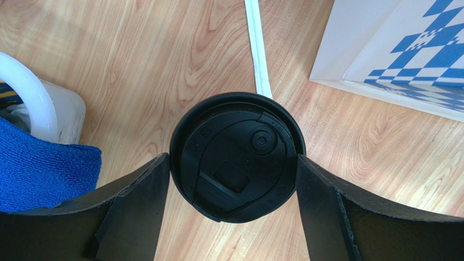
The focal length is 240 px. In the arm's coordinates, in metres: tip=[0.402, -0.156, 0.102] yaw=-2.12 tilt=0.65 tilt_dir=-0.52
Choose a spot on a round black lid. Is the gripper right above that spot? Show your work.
Round black lid: at (237, 141)
Where the gripper would land: (233, 161)
Gap right in the image ~ 0.002 m
Gap up in the image ~ 0.015 m
Image right, in the arm's axes = (cos(yaw), sin(yaw)) = (cos(-2.12), sin(-2.12)) = (-0.522, -0.853)
Image up, in the arm's axes = (-sin(yaw), cos(yaw)) = (0.853, -0.522)
Move = gap right * image right + gap up * image up = 0.002 * (-0.522, -0.853) + 0.015 * (0.853, -0.522) = (0.012, -0.010) m
Goal = tip + move = (0.402, -0.156) + (0.012, -0.010) = (0.414, -0.166) m
Distance to move = sqrt(0.012**2 + (-0.010)**2) = 0.016 m
Lined up (within 0.02 m)? 0.016 < 0.02, so yes
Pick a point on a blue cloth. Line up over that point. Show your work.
Blue cloth: at (49, 171)
Where the gripper would land: (233, 161)
Gap right in the image ~ -0.102 m
Gap up in the image ~ 0.001 m
Image right, in the arm's axes = (cos(yaw), sin(yaw)) = (cos(-2.12), sin(-2.12)) = (-0.522, -0.853)
Image up, in the arm's axes = (-sin(yaw), cos(yaw)) = (0.853, -0.522)
Move = gap right * image right + gap up * image up = -0.102 * (-0.522, -0.853) + 0.001 * (0.853, -0.522) = (0.054, 0.086) m
Goal = tip + move = (0.402, -0.156) + (0.054, 0.086) = (0.456, -0.070) m
Distance to move = sqrt(0.054**2 + 0.086**2) = 0.102 m
Lined up already (within 0.02 m)? 0.102 >= 0.02, so no
